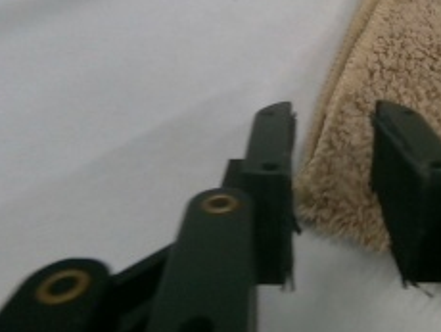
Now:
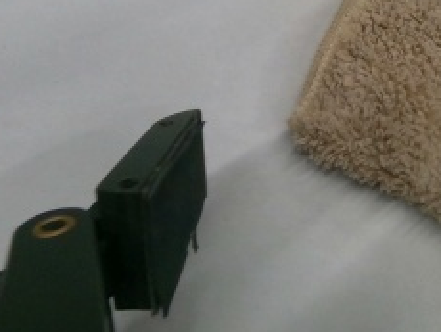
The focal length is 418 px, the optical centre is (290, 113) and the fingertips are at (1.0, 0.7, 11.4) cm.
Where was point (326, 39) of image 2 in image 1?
[330, 90]
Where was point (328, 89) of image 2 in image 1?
[335, 150]
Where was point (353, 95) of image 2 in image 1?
[362, 154]
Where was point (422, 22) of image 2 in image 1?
[438, 58]
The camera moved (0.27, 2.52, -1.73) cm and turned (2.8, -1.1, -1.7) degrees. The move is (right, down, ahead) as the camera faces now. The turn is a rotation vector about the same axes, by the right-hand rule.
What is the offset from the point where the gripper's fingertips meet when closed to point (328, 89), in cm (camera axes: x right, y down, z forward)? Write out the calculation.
Match in image 1: (335, 150)
Lens distortion: small
With the camera's turn undone = (335, 150) rotated by (-2.8, 1.1, 1.7) degrees = (342, 172)
Shift in y = 172 - 89 = 83 px
Pixels from centre = 172 - 113 = 59 px
Depth = (focal length * move down - pixels from centre * move ahead) / shift = (418 * 2.52 - 59 * (-1.73)) / 83 = (1053.36 - (-102.07)) / 83 = 1155.43 / 83 = 13.9 cm
Right of the camera = (x - centre x) * depth / focal length = (328 - 290) * 13.9 / 418 = 1.3 cm
Down from the camera = (y - centre y) * depth / focal length = (89 - 113) * 13.9 / 418 = -0.8 cm
From the fingertips = (right, down, depth) - fingertips = (1.3, -0.8, 13.9) - (1.0, 0.7, 11.4) = (0.3, -1.5, 2.5) cm
Between the fingers? no
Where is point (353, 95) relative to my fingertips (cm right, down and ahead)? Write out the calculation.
Match in image 1: (362, 154)
Lens distortion: small
With the camera's turn undone = (362, 154) rotated by (-2.8, 1.1, 1.7) degrees = (369, 177)
Shift in y = 177 - 95 = 82 px
Pixels from centre = 177 - 113 = 64 px
Depth = (focal length * move down - pixels from centre * move ahead) / shift = (418 * 2.52 - 64 * (-1.73)) / 82 = (1053.36 - (-110.72)) / 82 = 1164.08 / 82 = 14.2 cm
Right of the camera = (x - centre x) * depth / focal length = (353 - 290) * 14.2 / 418 = 2.1 cm
Down from the camera = (y - centre y) * depth / focal length = (95 - 113) * 14.2 / 418 = -0.6 cm
From the fingertips = (right, down, depth) - fingertips = (2.1, -0.6, 14.2) - (1.0, 0.7, 11.4) = (1.1, -1.3, 2.8) cm
Between the fingers? no
